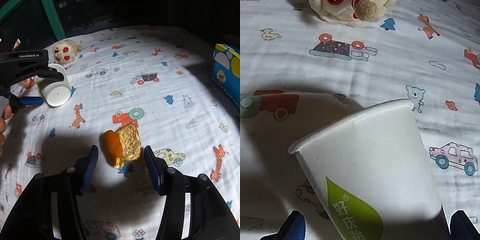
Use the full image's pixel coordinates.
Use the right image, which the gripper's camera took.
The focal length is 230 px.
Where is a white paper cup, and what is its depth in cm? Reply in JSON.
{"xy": [377, 194], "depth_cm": 8.8}
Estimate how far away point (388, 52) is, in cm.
20.2
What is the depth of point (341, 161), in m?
0.085
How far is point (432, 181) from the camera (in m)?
0.104
